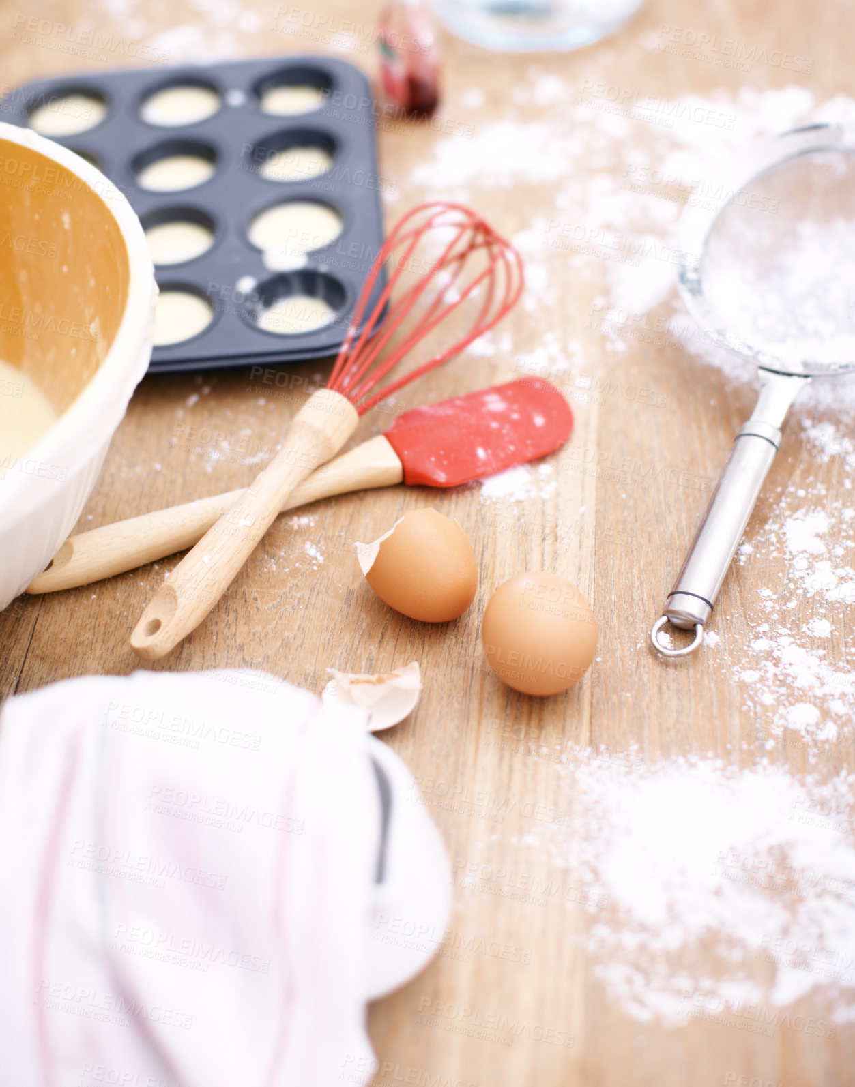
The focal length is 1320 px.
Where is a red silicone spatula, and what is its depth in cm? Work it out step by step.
Location: (371, 464)
Endpoints: (27, 590), (567, 404)
Apparent size = √((567 − 27)² + (590 − 404)²) = 571 px
True size ≈ 24.4 cm
Distance from the camera = focal length × true size / apparent size = 1320 × 24.4 / 571 = 56.4 cm
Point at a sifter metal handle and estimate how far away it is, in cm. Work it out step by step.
Location: (727, 513)
Endpoints: (668, 654), (785, 376)
Apparent size = √((785 − 668)² + (654 − 376)²) = 302 px
True size ≈ 12.1 cm
Distance from the camera = focal length × true size / apparent size = 1320 × 12.1 / 302 = 52.9 cm
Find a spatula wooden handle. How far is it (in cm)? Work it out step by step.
Location: (200, 516)
Endpoints: (27, 588), (396, 455)
Apparent size = √((396 − 27)² + (588 − 455)²) = 392 px
True size ≈ 15.8 cm
Distance from the camera = focal length × true size / apparent size = 1320 × 15.8 / 392 = 53.2 cm
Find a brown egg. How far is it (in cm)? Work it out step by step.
Location: (538, 634)
Endpoints: (522, 574), (555, 693)
Apparent size = √((555 − 522)² + (693 − 574)²) = 123 px
True size ≈ 4.6 cm
Distance from the camera = focal length × true size / apparent size = 1320 × 4.6 / 123 = 49.4 cm
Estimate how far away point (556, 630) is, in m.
0.484
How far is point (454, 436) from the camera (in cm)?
56.8
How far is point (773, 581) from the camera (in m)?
0.537
